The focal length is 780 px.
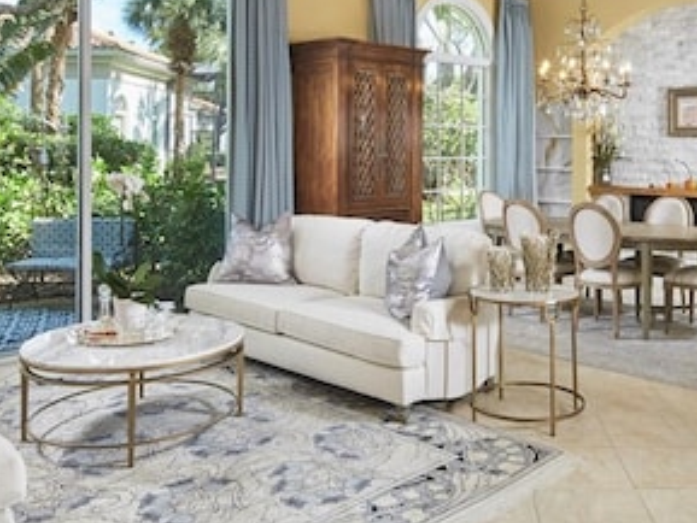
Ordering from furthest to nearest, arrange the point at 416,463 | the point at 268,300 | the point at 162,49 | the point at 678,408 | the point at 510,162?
the point at 510,162
the point at 162,49
the point at 268,300
the point at 678,408
the point at 416,463

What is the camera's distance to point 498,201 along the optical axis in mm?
6807

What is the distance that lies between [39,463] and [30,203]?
222cm

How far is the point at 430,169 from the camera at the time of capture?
760 centimetres

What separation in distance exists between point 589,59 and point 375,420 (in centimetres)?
382

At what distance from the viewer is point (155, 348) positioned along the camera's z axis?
372 cm

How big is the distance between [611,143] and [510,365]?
4270 millimetres

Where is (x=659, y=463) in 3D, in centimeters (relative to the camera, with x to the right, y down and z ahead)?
(136, 88, 329)

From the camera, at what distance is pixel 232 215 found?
5.72 m

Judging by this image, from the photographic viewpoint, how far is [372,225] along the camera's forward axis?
15.9 ft

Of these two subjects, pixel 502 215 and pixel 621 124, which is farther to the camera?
pixel 621 124

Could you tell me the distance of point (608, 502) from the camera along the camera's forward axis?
295 centimetres

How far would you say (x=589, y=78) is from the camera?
20.3ft

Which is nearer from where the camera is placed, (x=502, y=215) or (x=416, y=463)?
(x=416, y=463)

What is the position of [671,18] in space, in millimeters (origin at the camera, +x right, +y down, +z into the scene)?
(3507, -2650, 7926)

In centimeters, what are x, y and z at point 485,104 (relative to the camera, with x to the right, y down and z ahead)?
(145, -165, 798)

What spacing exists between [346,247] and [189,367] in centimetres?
150

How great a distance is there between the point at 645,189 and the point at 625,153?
0.97m

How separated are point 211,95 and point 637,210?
14.8 ft

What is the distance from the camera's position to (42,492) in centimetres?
330

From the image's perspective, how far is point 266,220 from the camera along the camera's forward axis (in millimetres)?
5966

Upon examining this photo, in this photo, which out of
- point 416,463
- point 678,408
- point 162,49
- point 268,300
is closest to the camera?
point 416,463

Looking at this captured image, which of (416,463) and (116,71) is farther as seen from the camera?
(116,71)
